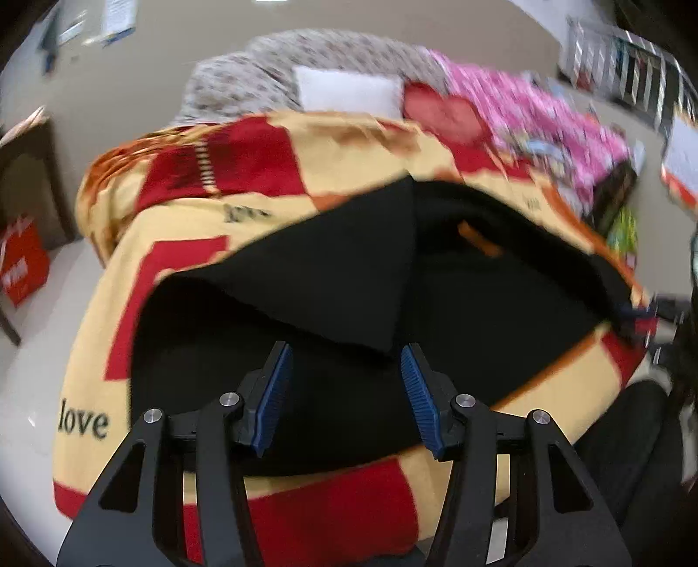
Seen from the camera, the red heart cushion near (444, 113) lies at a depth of eighty-five centimetres.
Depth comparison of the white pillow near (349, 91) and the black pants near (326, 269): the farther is the white pillow.
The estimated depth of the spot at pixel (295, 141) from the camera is thirty-three centimetres.
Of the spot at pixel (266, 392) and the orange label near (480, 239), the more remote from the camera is the orange label near (480, 239).
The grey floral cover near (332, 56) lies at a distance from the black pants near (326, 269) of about one hundred two centimetres.
